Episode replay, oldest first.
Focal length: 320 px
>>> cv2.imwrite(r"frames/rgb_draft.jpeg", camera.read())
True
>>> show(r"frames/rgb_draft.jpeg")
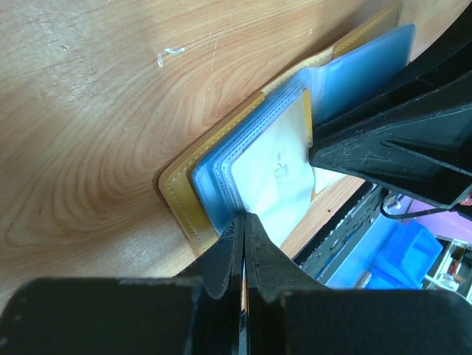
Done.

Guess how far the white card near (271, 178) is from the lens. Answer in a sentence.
From the lens, the white card near (271, 178) is about 15.1 cm away.
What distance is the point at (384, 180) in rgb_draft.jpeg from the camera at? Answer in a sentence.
The point at (384, 180) in rgb_draft.jpeg sits 16.7 cm from the camera.
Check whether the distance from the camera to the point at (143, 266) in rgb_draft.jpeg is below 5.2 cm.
No
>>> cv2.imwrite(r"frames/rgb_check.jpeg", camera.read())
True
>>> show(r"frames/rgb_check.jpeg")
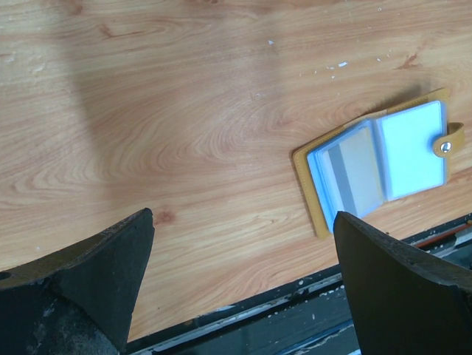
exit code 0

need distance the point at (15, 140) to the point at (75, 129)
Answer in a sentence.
The point at (15, 140) and the point at (75, 129) are 3.6 cm apart.
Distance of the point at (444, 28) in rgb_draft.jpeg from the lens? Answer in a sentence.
The range from the camera to the point at (444, 28) in rgb_draft.jpeg is 30.2 cm.
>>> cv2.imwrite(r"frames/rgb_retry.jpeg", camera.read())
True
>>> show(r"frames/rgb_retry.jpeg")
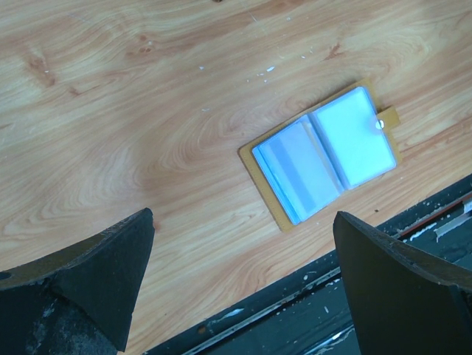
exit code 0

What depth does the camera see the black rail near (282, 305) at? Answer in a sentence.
In camera coordinates, the black rail near (282, 305) has a depth of 36.0 cm.
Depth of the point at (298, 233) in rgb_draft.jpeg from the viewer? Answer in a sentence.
Measured from the camera, the point at (298, 233) in rgb_draft.jpeg is 25.4 cm away.
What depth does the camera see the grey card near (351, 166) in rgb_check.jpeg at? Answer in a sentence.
The estimated depth of the grey card near (351, 166) in rgb_check.jpeg from the camera is 29.5 cm.
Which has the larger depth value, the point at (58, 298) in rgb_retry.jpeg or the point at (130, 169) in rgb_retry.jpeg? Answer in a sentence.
Comparing the point at (130, 169) in rgb_retry.jpeg and the point at (58, 298) in rgb_retry.jpeg, the more distant object is the point at (130, 169) in rgb_retry.jpeg.
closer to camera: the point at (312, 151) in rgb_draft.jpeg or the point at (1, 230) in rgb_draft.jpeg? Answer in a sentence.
Of the point at (312, 151) in rgb_draft.jpeg and the point at (1, 230) in rgb_draft.jpeg, the lower depth value goes to the point at (1, 230) in rgb_draft.jpeg.
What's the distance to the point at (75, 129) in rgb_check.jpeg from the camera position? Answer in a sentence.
Relative to the camera, the point at (75, 129) in rgb_check.jpeg sits at a depth of 22.1 cm.
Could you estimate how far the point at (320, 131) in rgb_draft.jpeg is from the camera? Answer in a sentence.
From where the picture was taken, the point at (320, 131) in rgb_draft.jpeg is about 16.6 cm away.
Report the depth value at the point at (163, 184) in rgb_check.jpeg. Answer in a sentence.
In camera coordinates, the point at (163, 184) in rgb_check.jpeg has a depth of 25.5 cm.
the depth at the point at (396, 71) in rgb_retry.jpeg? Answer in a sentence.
The photo places the point at (396, 71) in rgb_retry.jpeg at a depth of 35.5 cm.
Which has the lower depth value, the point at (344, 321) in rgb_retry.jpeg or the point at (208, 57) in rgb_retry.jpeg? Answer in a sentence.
Comparing the point at (344, 321) in rgb_retry.jpeg and the point at (208, 57) in rgb_retry.jpeg, the smaller distance from the camera belongs to the point at (208, 57) in rgb_retry.jpeg.
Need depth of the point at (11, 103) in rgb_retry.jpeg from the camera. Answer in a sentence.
The camera is separated from the point at (11, 103) in rgb_retry.jpeg by 27.8 cm.
